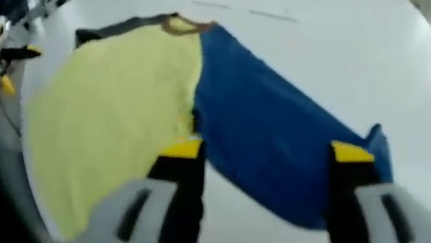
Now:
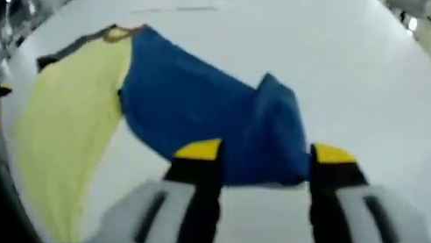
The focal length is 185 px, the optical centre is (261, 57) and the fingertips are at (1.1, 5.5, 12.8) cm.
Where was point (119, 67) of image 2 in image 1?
[187, 70]
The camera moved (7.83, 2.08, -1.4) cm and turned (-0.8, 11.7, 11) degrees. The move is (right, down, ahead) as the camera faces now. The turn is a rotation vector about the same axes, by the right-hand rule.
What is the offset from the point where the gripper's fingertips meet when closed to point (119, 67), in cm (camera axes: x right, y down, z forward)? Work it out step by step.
Same point in image 1: (187, 70)
Lens distortion: too large to triangulate
Depth ≈ 21.9 cm
Right of the camera ≈ -21.5 cm
Down from the camera ≈ 1.5 cm
Offset = (right, down, depth) - fingertips = (-21.5, 1.5, 21.9) - (1.1, 5.5, 12.8) = (-22.6, -4.0, 9.1) cm
Would the fingertips close on that exact spot? no
